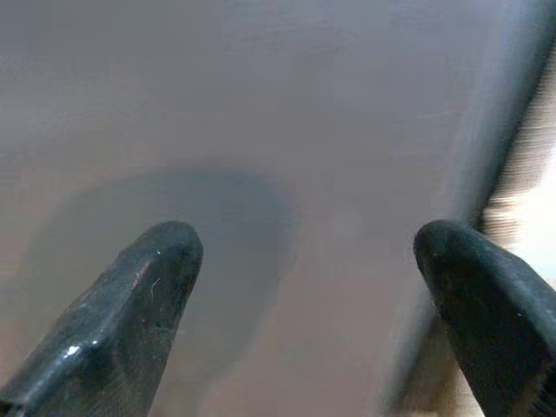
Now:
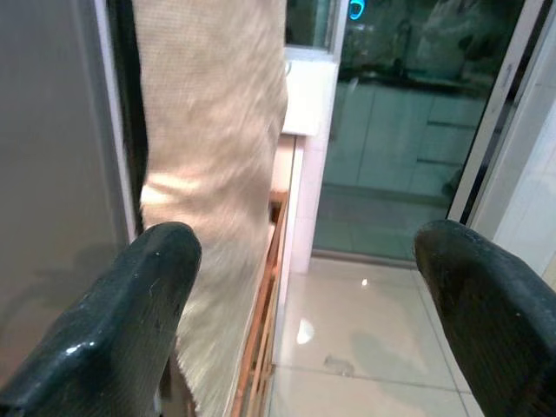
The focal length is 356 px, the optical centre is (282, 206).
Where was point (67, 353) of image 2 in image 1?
on the gripper
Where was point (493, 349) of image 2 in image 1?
on the gripper
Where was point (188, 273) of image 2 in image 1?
on the gripper
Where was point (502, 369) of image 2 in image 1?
on the gripper
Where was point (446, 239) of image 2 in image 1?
on the gripper
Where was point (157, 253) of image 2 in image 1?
on the gripper
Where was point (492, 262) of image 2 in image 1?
on the gripper
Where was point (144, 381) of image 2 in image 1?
on the gripper
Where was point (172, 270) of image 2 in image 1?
on the gripper
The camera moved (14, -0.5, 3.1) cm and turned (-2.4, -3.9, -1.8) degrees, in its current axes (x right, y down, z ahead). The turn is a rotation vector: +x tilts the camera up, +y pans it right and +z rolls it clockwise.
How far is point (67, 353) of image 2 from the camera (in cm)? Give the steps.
In image 1: it moves with the camera, so can't triangulate
Depth by eye ~ 5.5 cm
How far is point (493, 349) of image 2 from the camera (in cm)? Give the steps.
In image 1: it moves with the camera, so can't triangulate
Depth by eye ~ 6.7 cm
